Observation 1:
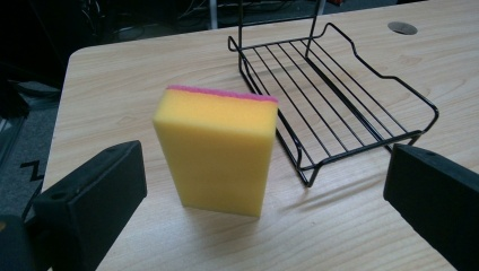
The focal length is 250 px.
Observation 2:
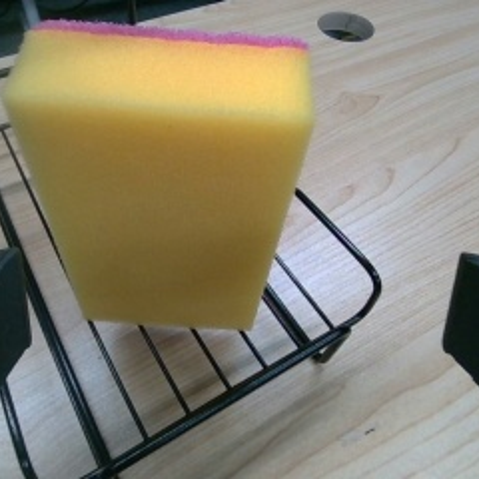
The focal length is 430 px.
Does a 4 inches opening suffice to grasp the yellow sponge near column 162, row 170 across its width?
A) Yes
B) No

A

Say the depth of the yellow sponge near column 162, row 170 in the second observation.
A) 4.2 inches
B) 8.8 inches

A

